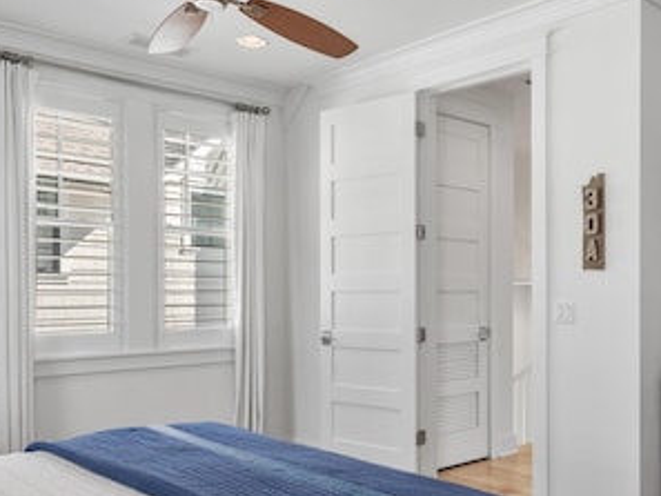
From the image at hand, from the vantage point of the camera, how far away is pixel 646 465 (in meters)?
3.16

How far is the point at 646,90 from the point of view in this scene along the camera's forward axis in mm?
3261

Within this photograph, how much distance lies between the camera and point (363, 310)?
14.9ft

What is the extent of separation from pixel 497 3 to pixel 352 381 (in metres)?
2.38

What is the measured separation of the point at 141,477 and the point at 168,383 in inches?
105

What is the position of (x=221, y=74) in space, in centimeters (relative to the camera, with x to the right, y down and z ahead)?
(-68, -112, 493)

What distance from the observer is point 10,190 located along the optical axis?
13.4ft

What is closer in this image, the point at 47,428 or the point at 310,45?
the point at 310,45

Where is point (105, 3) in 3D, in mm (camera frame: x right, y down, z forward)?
(-1081, -1192, 3819)

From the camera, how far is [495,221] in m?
5.22

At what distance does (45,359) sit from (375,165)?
7.17 feet

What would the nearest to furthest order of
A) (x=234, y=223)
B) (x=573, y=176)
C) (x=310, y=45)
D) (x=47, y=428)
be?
1. (x=310, y=45)
2. (x=573, y=176)
3. (x=47, y=428)
4. (x=234, y=223)

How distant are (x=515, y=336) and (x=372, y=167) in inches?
78.7

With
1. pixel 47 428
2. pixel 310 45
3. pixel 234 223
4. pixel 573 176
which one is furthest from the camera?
pixel 234 223

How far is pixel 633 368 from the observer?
10.4ft

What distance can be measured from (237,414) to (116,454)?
2540 millimetres

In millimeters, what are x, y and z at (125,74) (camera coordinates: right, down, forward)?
(-1196, -1023, 4593)

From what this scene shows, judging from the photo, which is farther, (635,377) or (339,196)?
(339,196)

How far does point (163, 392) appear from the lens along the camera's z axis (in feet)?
15.2

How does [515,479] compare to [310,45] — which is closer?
[310,45]

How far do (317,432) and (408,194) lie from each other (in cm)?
176

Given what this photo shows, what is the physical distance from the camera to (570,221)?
11.5 ft

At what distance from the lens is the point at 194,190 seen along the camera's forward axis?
16.0ft
